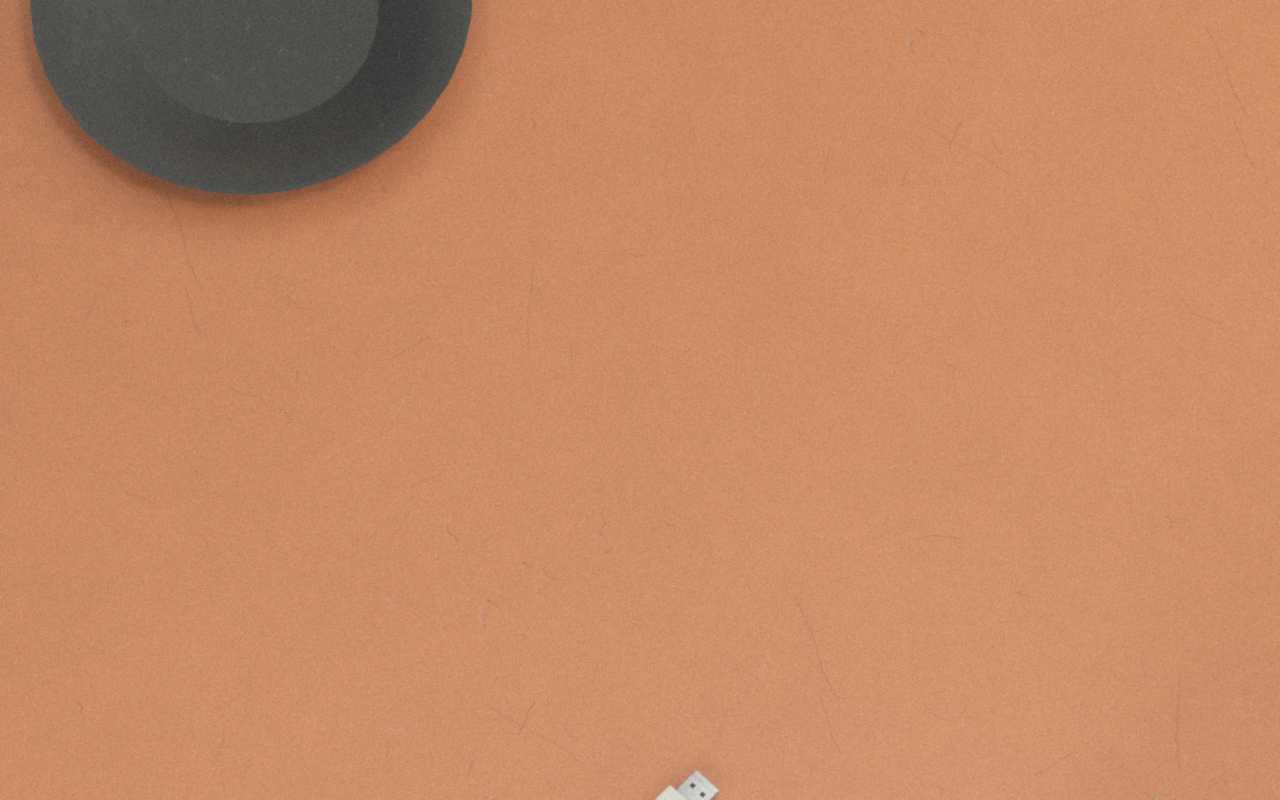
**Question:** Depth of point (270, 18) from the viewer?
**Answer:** 186 cm

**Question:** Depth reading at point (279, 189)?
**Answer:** 181 cm

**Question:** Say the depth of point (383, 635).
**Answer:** 176 cm

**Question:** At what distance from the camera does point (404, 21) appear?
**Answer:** 185 cm

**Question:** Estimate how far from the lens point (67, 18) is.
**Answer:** 185 cm

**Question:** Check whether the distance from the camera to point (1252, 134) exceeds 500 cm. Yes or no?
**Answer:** no

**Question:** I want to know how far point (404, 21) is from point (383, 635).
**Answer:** 26 cm

